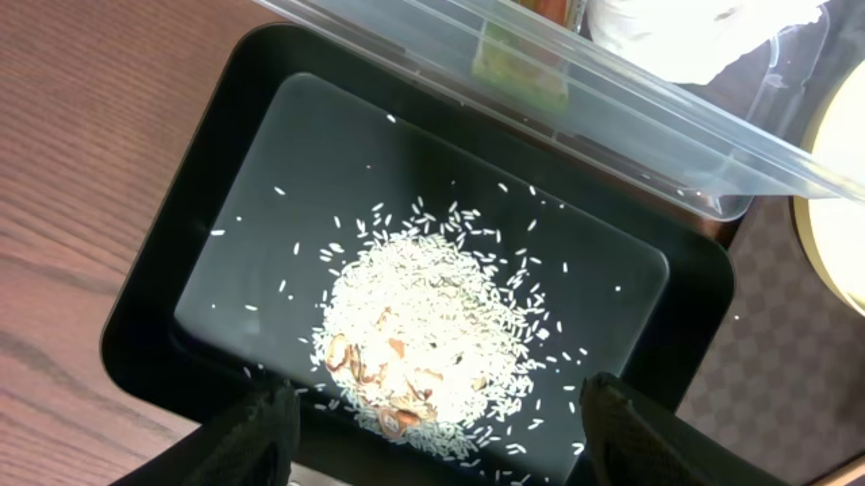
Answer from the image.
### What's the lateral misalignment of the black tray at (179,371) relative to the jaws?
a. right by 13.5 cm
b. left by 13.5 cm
b. left by 13.5 cm

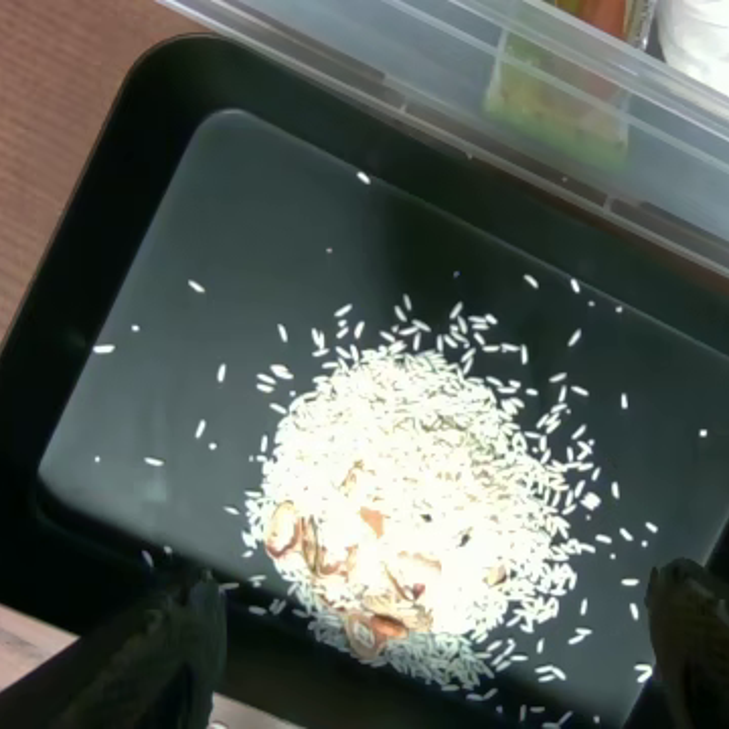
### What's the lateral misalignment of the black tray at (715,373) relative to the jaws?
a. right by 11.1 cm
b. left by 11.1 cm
a. right by 11.1 cm

